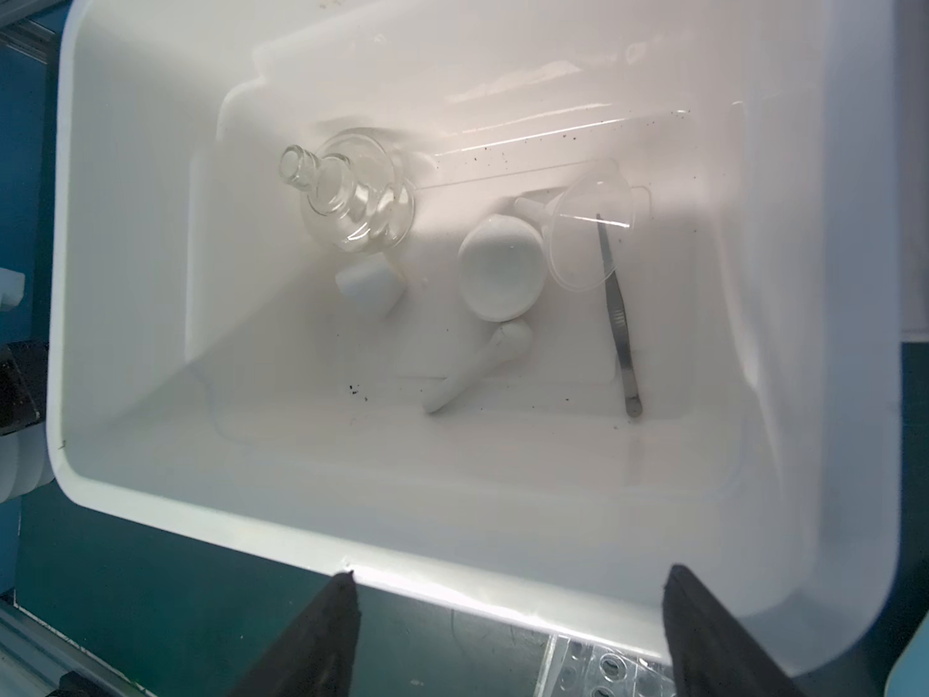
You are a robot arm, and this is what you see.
Laterally, the white bin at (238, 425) lies away from the gripper tips by 0.164m left.
The estimated depth of the white bin from the camera is 0.269m.
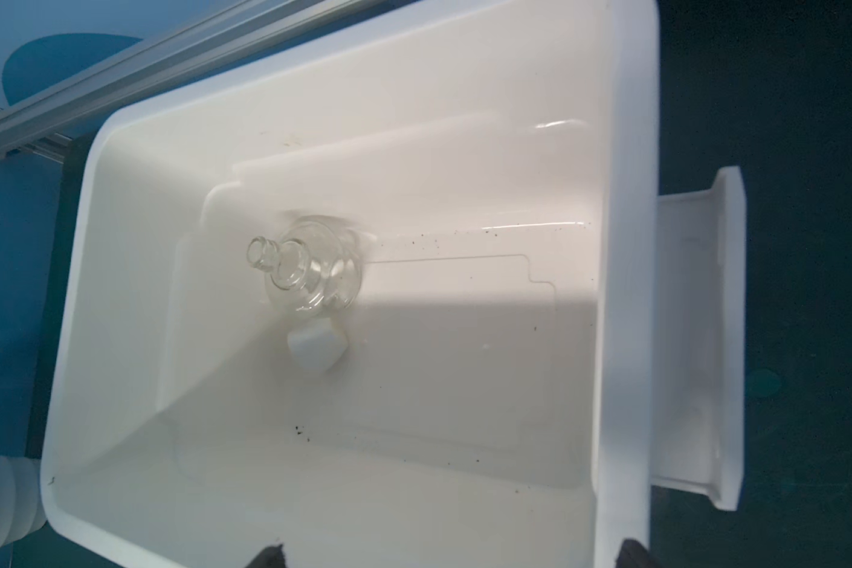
Laterally, the white bin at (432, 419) lies away from the gripper tips by 0.004m left.
The estimated depth of the white bin from the camera is 0.324m.
